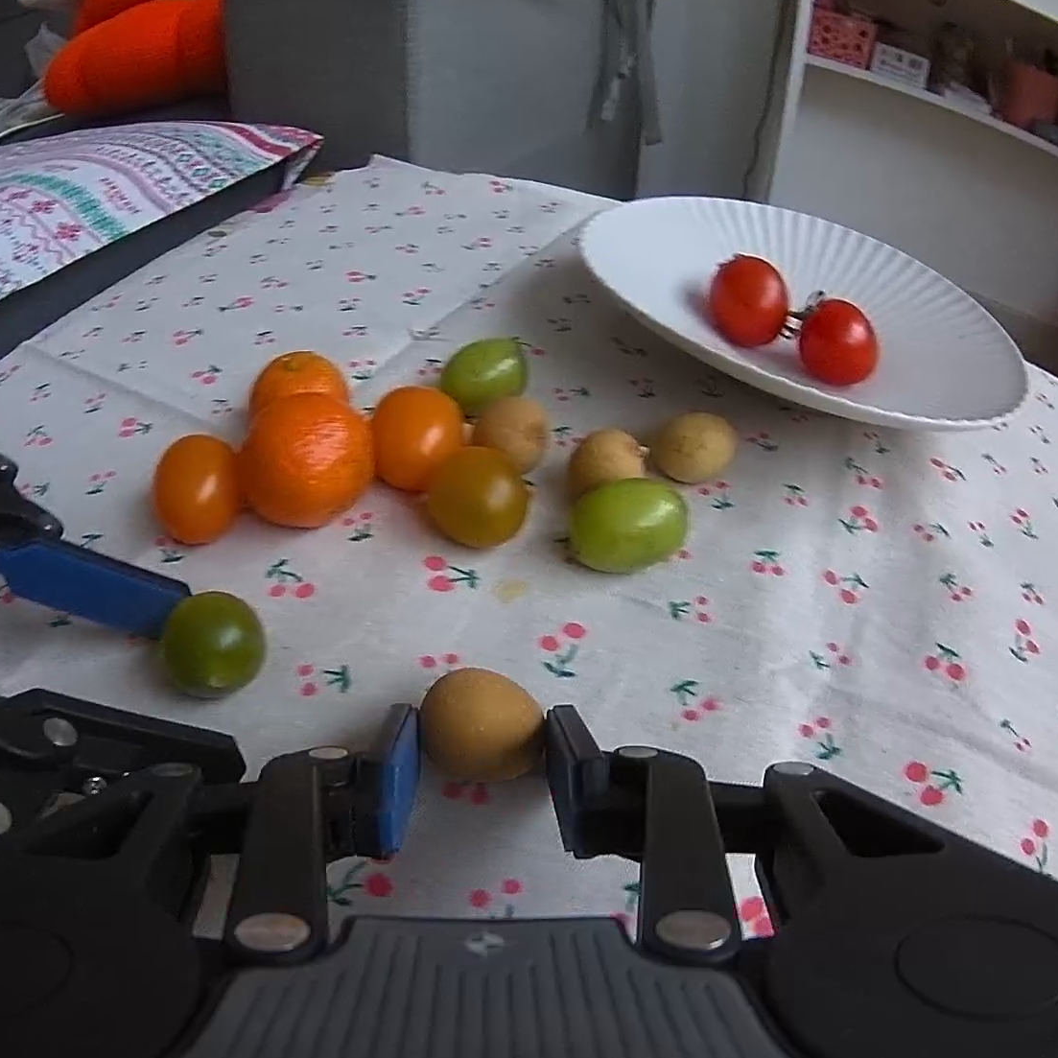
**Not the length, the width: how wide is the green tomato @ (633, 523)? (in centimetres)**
3.4 centimetres

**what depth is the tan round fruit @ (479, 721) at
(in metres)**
0.141 metres

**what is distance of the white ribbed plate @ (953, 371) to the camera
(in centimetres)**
26.1 centimetres

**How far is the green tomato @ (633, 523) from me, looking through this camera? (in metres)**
0.197 metres

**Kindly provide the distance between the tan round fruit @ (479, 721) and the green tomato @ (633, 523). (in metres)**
0.082 metres

